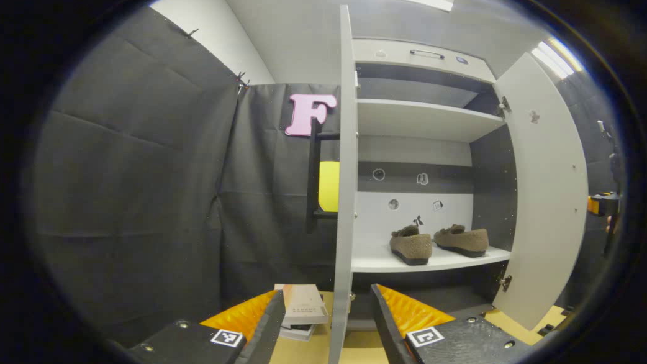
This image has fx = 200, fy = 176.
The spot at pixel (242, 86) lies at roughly 116.2 centimetres from the camera.
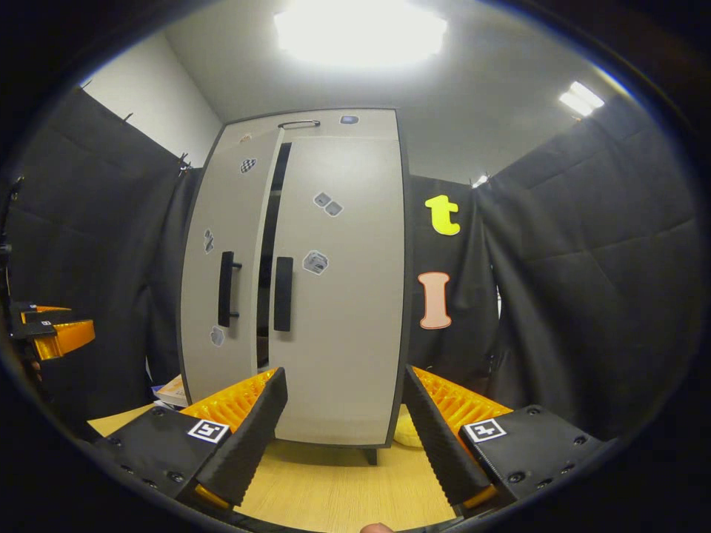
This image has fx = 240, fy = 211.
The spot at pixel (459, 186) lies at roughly 121.4 centimetres from the camera.
